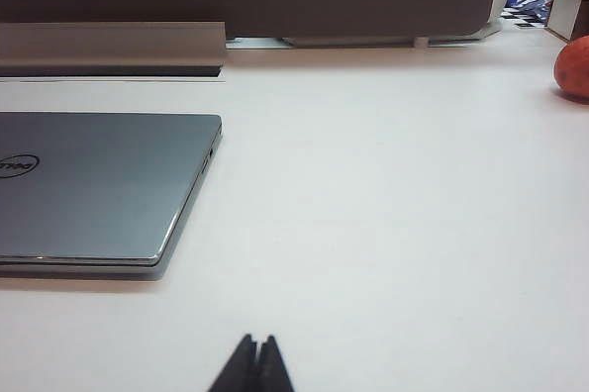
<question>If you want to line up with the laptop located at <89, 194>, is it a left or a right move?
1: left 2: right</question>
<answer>1</answer>
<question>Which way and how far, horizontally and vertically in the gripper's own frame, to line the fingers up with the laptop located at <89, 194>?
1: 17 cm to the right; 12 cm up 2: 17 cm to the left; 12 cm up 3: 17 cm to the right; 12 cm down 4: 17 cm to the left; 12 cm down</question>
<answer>4</answer>
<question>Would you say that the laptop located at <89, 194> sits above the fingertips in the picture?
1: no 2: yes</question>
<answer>2</answer>
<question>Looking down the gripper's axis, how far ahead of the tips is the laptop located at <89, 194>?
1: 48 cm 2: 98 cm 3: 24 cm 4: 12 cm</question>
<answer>3</answer>
